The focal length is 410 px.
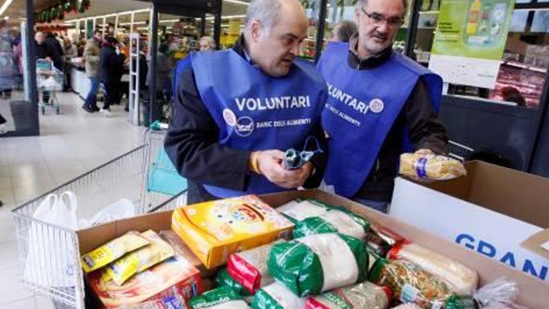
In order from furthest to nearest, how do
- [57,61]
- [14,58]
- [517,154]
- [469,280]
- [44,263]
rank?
[57,61] > [14,58] > [517,154] > [44,263] > [469,280]

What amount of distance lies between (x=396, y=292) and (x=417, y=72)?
98cm

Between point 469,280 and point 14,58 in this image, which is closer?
point 469,280

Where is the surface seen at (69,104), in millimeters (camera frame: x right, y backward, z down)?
(-4721, -9483, -1140)

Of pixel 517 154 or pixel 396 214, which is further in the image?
pixel 517 154

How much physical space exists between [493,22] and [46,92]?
8.19 meters

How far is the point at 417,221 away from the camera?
1.33 metres

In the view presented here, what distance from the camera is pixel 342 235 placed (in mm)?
878

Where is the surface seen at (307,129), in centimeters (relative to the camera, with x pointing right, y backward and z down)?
(11, -139, -8)

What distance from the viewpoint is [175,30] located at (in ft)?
26.6

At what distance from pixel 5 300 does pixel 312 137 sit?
7.05 feet

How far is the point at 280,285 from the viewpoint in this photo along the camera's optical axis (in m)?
0.80

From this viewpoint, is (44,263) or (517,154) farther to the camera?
(517,154)

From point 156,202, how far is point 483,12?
11.5 ft

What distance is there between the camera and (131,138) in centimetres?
669

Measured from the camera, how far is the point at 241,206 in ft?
3.33

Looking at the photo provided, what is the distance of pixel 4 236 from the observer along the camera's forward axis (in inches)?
122

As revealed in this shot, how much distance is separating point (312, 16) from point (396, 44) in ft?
4.28

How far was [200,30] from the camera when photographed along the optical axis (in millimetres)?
7845

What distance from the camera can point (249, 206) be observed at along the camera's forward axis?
3.34 ft

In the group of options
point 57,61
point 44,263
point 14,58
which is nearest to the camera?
point 44,263

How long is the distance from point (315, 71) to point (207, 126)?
1.51 ft

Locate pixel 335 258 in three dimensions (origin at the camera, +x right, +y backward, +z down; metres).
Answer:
(0.12, -0.80, 0.20)
